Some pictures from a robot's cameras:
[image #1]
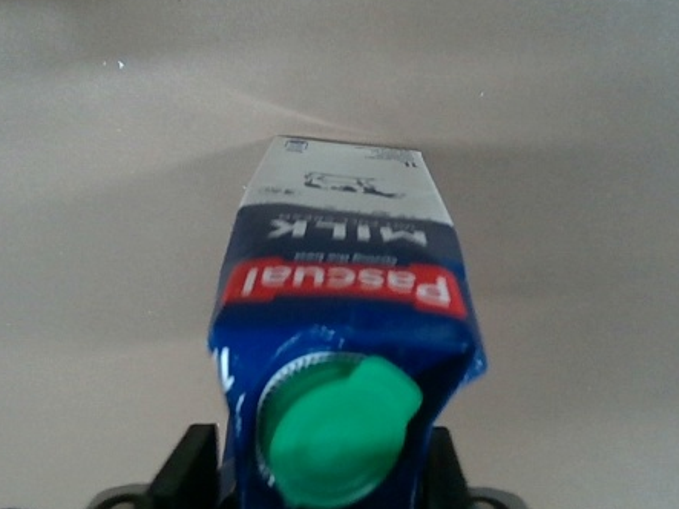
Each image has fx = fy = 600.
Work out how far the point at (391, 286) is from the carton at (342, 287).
approx 1.2 centimetres
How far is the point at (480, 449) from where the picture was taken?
Somewhere near 37.6 centimetres.
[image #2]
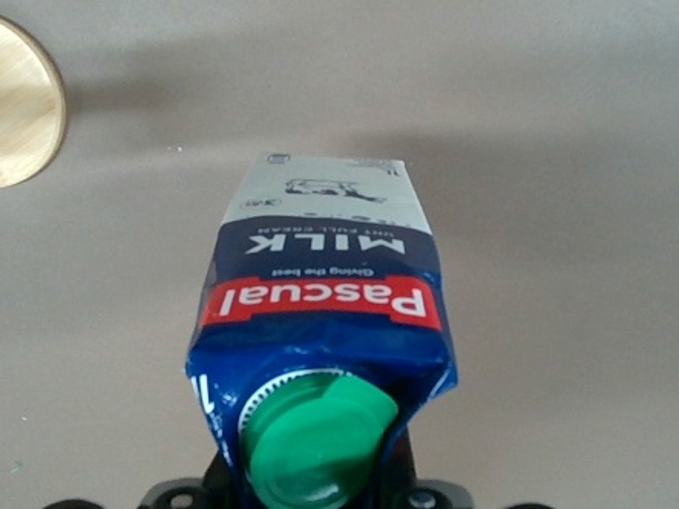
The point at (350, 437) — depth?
Close to 11.8 centimetres.
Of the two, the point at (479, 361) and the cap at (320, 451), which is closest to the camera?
I'd say the cap at (320, 451).
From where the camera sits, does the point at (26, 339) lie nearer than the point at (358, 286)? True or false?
false
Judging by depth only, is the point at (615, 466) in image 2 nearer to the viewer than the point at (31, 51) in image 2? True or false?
false
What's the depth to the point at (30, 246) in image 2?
It's roughly 46.9 centimetres from the lens.
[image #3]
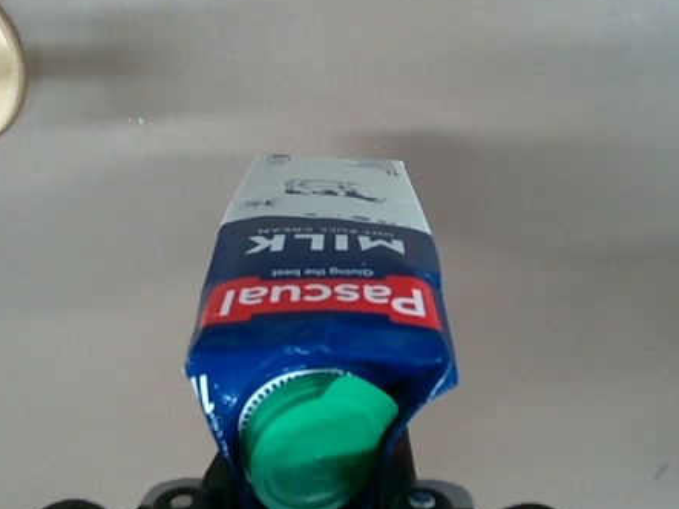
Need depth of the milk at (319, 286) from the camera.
Approximately 13.3 centimetres.
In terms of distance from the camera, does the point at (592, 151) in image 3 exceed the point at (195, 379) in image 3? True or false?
true
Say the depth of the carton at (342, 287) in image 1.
The depth is 14.1 centimetres.
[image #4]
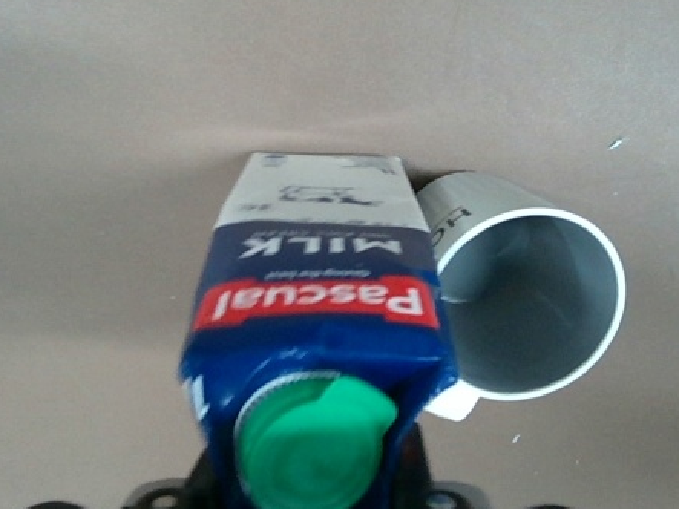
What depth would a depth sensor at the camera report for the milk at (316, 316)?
Estimated at 12.1 centimetres.
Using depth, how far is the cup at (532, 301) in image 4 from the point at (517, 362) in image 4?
Just about 4.2 centimetres.
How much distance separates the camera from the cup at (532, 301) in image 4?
29.2 centimetres from the camera.
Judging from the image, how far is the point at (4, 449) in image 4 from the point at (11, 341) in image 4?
About 7.0 centimetres apart.
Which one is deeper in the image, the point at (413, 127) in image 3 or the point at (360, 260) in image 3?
The point at (413, 127) in image 3, I'd say.
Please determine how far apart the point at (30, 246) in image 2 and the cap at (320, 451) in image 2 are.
Somewhere around 42.7 centimetres.
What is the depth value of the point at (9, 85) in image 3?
That's 42.0 centimetres.
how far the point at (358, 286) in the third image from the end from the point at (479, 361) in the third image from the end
Roughly 39.3 centimetres.
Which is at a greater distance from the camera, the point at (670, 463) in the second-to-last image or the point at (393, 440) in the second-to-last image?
Farther: the point at (670, 463) in the second-to-last image
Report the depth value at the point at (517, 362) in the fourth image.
Looks like 26.3 centimetres.
